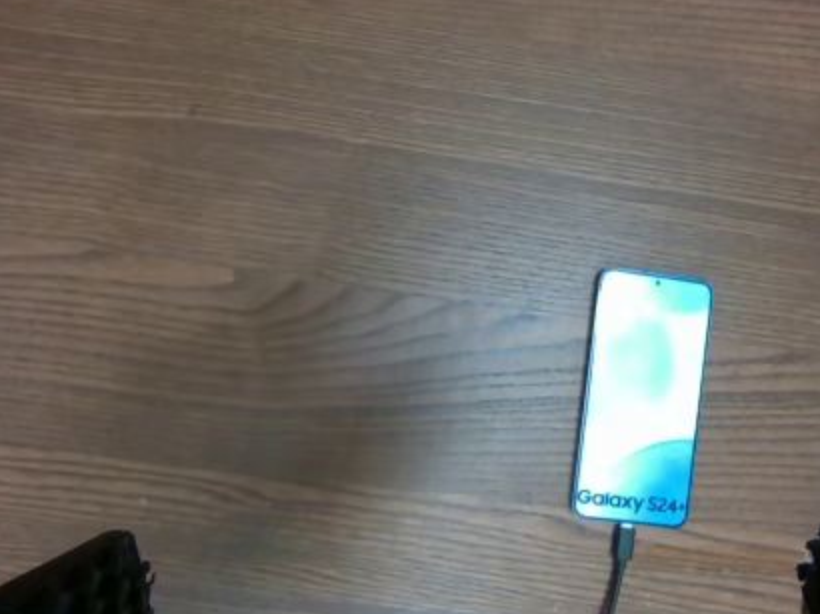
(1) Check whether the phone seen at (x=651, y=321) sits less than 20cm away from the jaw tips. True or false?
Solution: false
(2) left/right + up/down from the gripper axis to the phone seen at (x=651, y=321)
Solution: right 12.1cm and down 9.7cm
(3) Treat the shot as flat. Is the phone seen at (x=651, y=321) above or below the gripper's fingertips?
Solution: above
